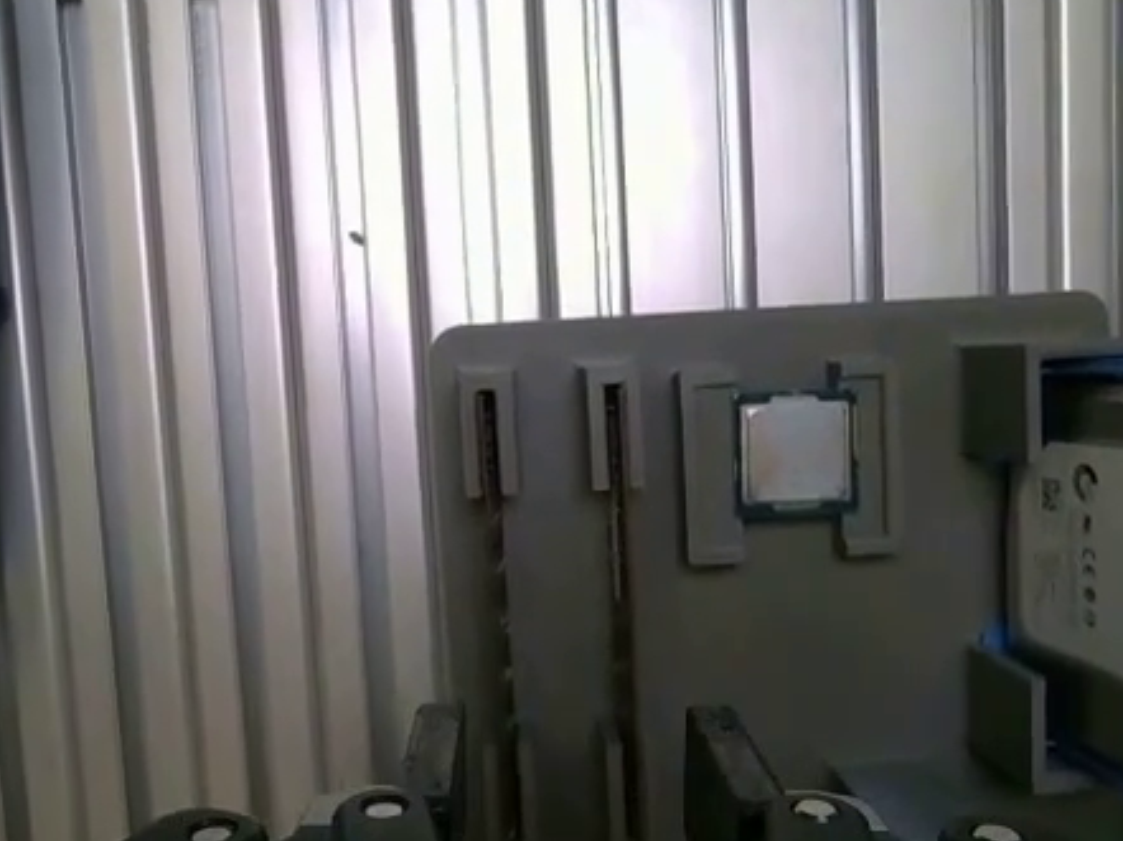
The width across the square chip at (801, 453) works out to 3.3 cm.
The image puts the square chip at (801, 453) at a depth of 29.4 cm.
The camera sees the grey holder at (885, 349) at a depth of 30.2 cm.
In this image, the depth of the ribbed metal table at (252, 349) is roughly 30.9 cm.
